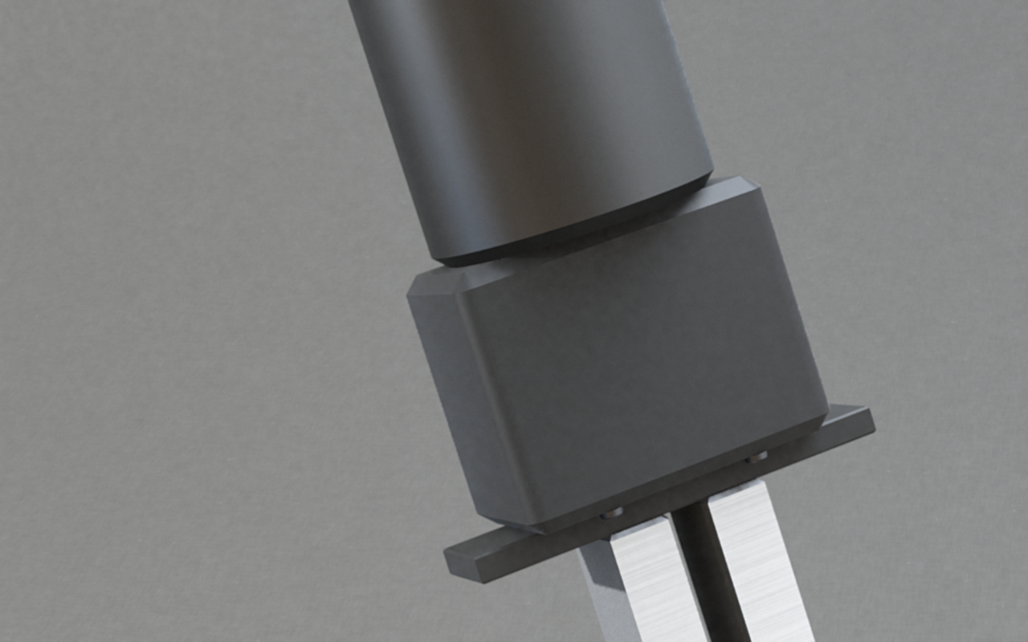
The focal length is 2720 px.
<question>Please identify which of the point at (449, 459) and the point at (763, 558) is nearest the camera.</question>
<answer>The point at (763, 558).</answer>
<question>What's the depth to the point at (181, 452)?</question>
<answer>3.02 meters.</answer>
<question>between the point at (852, 63) and the point at (739, 496) which is further from camera</question>
<answer>The point at (852, 63).</answer>
<question>Could you estimate how far the point at (870, 307) is from the camera?</question>
<answer>3.21 meters.</answer>
<question>Between the point at (739, 496) and the point at (870, 307), what's the distance?</question>
<answer>2.66 meters.</answer>
<question>Give the depth of the point at (308, 238) relative to the camera.</question>
<answer>3.57 meters.</answer>
<question>Any idea how far the point at (852, 63) is from the point at (181, 452)?</question>
<answer>1.42 meters.</answer>
